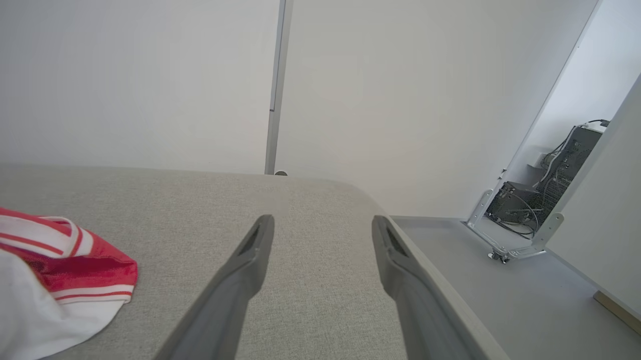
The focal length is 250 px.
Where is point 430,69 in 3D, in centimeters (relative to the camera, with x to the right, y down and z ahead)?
(31.5, -31.0, 68.4)

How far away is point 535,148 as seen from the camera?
1.185m

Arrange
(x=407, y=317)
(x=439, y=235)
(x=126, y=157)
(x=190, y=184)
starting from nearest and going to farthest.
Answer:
(x=407, y=317), (x=190, y=184), (x=126, y=157), (x=439, y=235)

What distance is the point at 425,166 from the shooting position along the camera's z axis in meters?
0.850

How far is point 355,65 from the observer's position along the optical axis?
636mm

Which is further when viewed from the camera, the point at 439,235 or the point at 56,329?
the point at 439,235

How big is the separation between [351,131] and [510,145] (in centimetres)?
61.9

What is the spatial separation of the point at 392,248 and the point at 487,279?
41.02 inches

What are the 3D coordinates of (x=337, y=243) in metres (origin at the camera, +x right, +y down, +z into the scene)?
(0.026, 0.088, 0.338)

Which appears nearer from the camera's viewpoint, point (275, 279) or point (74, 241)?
point (74, 241)

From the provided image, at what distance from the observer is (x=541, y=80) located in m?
0.772

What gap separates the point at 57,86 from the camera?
1.665 feet

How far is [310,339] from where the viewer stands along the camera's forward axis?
21.2 centimetres

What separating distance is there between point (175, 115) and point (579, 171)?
1.325 m

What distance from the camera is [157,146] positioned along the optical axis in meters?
0.621

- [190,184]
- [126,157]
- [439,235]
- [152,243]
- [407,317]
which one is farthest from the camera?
[439,235]

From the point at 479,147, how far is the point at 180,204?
3.056 ft

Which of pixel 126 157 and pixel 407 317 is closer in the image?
pixel 407 317

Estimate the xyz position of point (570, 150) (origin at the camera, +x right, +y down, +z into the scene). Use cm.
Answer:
(119.4, -13.7, 111.7)

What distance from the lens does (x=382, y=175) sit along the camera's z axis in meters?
0.834

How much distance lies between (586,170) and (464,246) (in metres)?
0.504

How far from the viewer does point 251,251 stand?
0.284 feet

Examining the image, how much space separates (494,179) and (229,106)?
0.984 metres
